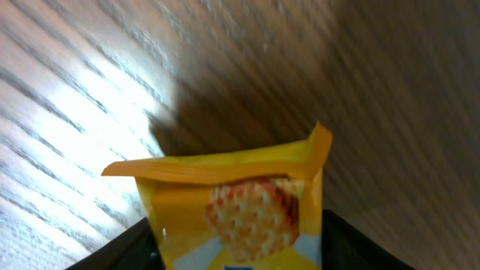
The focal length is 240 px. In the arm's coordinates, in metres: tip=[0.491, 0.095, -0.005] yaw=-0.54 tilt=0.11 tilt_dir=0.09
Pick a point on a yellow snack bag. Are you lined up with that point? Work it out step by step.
Yellow snack bag: at (232, 202)
Where the gripper would land: (238, 215)
Gap right in the picture ~ -0.004 m
Gap up in the picture ~ 0.024 m
Picture right, in the arm's axes = (cos(yaw), sin(yaw)) = (cos(-0.54), sin(-0.54)) = (0.858, -0.514)
Picture up, in the arm's axes = (-sin(yaw), cos(yaw)) = (0.514, 0.858)
Move = gap right * picture right + gap up * picture up = -0.004 * (0.858, -0.514) + 0.024 * (0.514, 0.858) = (0.009, 0.023) m
Goal = tip + move = (0.491, 0.095) + (0.009, 0.023) = (0.500, 0.118) m
Length of the move = sqrt(0.009**2 + 0.023**2) = 0.025 m
Lined up (within 0.02 m)? 0.025 >= 0.02, so no
